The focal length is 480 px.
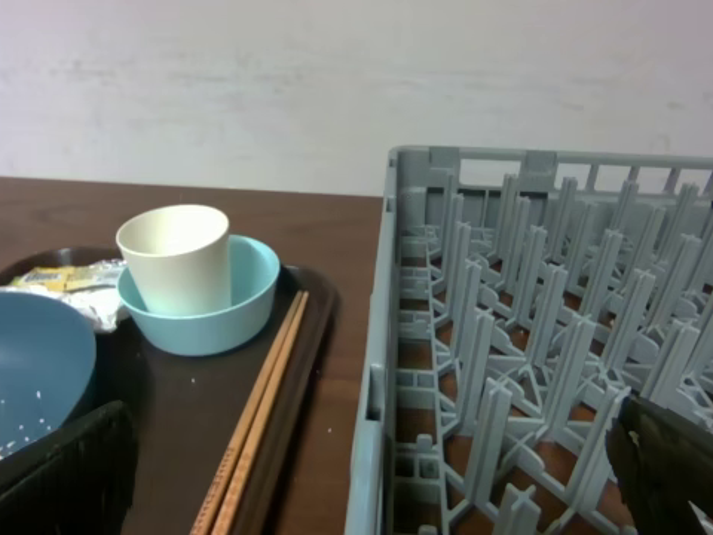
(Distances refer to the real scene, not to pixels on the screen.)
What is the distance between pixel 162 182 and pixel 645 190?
1.902 feet

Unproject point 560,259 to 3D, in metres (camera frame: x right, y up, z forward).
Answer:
(0.204, 0.008, 0.477)

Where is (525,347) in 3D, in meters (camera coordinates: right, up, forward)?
(0.127, -0.060, 0.361)

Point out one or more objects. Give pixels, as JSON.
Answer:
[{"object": "white cup", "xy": [173, 254]}]

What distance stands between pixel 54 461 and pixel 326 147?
552 millimetres

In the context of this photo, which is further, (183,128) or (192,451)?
(183,128)

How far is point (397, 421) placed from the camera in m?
0.294

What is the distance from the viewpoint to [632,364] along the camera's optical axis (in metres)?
0.329

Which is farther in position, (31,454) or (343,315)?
(343,315)

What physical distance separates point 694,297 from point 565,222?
0.485 ft

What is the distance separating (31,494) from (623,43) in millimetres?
610

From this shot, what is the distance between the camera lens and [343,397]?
32.2cm

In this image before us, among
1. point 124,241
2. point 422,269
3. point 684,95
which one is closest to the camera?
point 124,241

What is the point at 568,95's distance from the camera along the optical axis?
1.756 ft

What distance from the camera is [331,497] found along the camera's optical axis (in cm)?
26.0

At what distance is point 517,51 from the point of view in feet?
1.707

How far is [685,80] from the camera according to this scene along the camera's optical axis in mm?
513

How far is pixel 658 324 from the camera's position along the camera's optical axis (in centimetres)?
36.7
